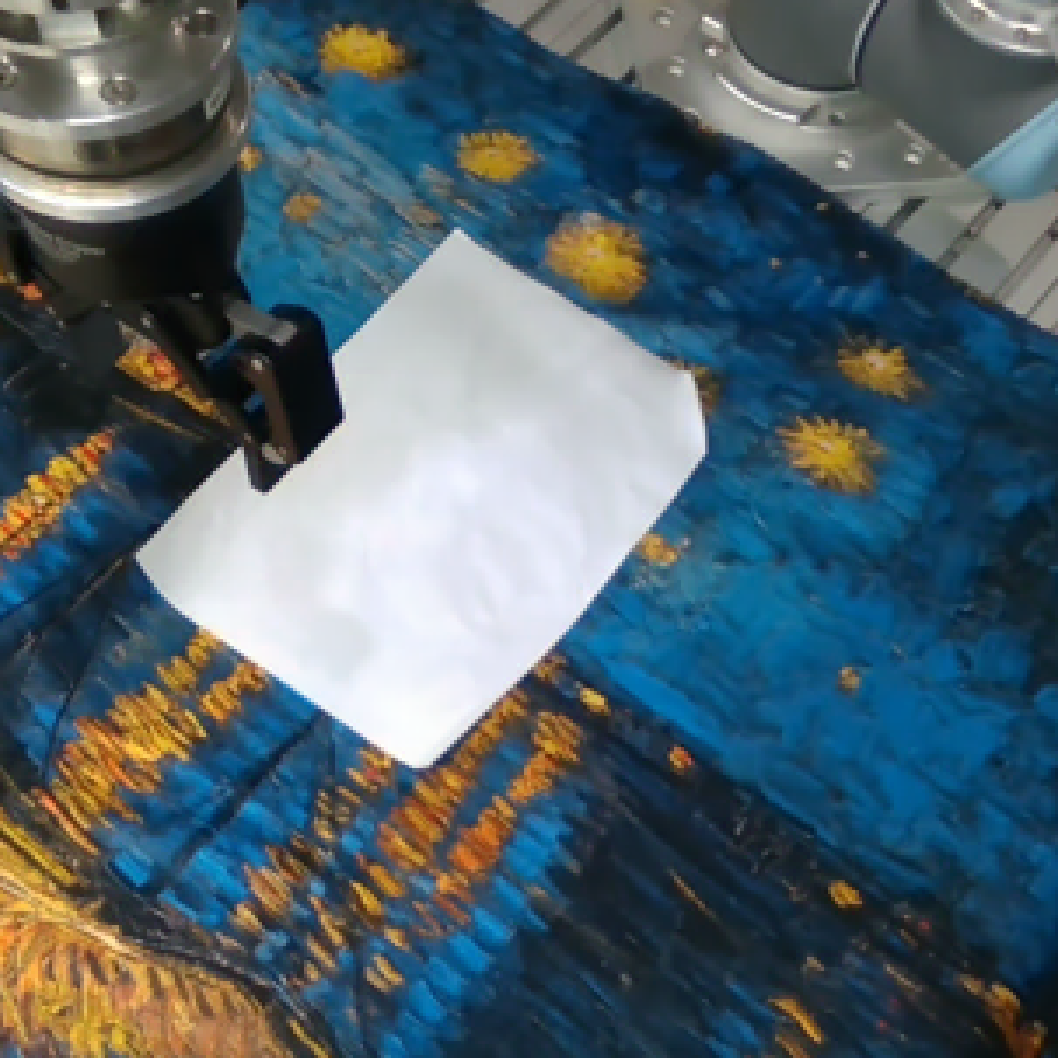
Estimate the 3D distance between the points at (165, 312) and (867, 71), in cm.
52.8
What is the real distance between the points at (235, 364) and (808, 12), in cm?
51.4
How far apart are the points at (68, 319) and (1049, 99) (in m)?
0.53
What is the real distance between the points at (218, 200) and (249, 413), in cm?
9.0
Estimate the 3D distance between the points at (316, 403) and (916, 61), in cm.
48.3
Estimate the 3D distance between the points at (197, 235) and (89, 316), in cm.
12.9
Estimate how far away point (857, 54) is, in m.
0.93
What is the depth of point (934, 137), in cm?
91.9
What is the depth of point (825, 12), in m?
0.93
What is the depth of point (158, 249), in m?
0.52
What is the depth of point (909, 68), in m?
0.90
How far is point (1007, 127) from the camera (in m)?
0.87
